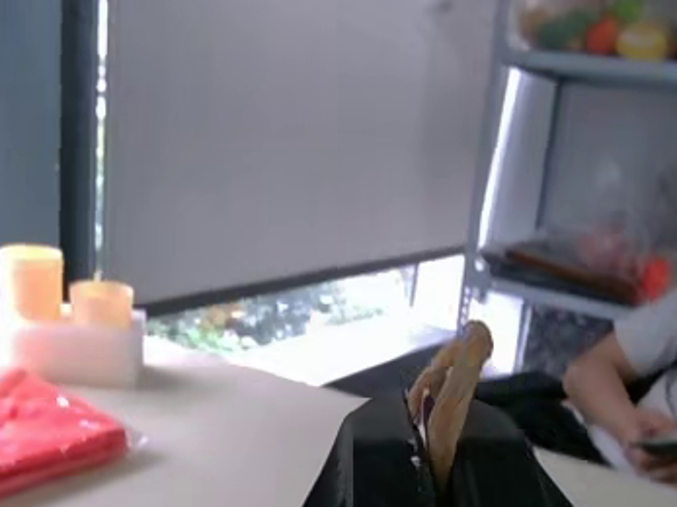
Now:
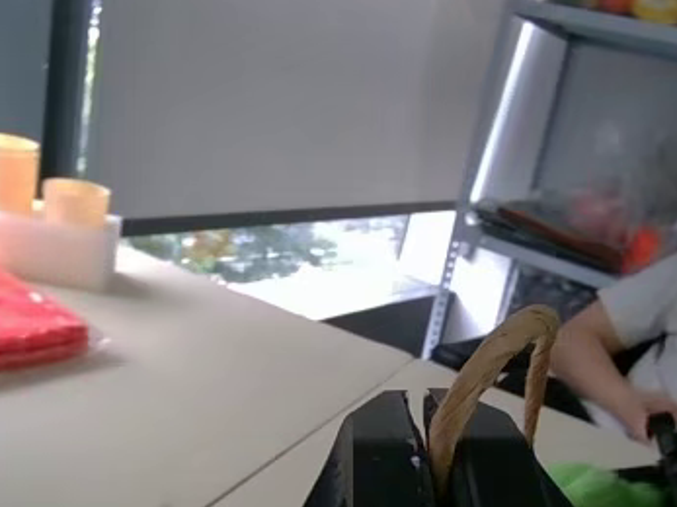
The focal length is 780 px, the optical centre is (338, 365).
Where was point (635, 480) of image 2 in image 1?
moved
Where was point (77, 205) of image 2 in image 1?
[103, 307]
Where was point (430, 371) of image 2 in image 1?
hidden
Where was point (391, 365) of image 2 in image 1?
hidden
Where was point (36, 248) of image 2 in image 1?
[67, 350]
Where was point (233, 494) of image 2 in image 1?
out of view
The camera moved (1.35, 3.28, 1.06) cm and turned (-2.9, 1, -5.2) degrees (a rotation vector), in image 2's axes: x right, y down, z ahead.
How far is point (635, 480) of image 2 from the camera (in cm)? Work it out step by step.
In image 1: it moved, so can't triangulate
Depth: about 30.5 cm
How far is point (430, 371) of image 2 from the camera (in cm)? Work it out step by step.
In image 1: hidden, so can't triangulate
Depth: about 77.0 cm
